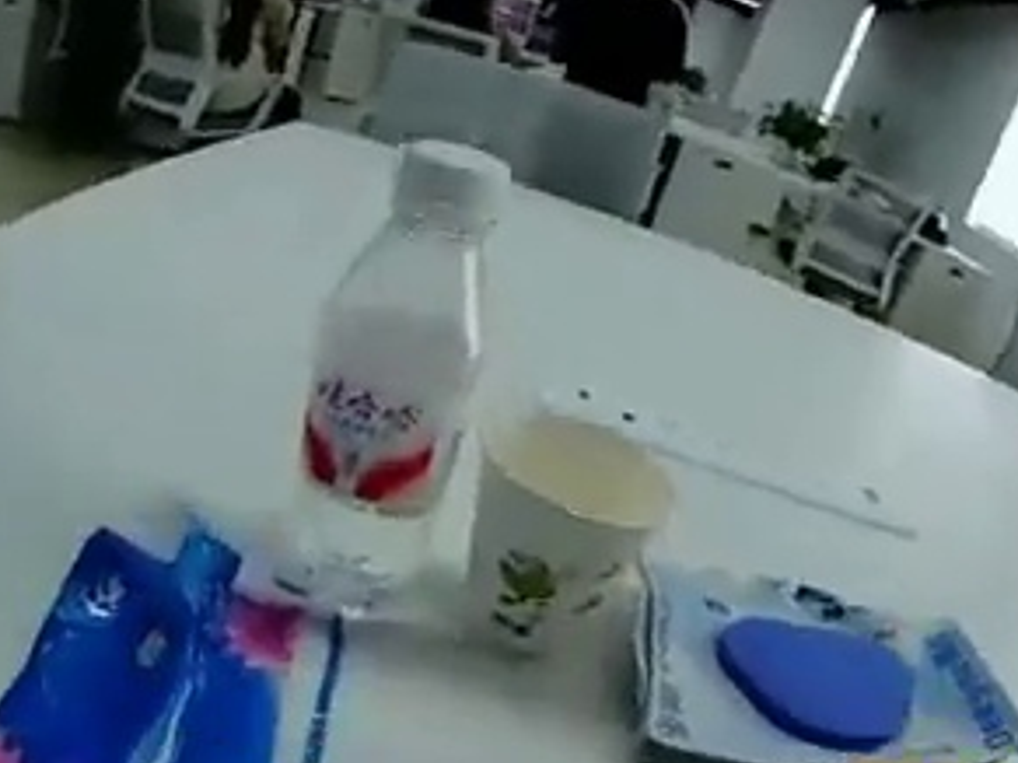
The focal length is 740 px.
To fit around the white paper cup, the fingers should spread 6.1cm.
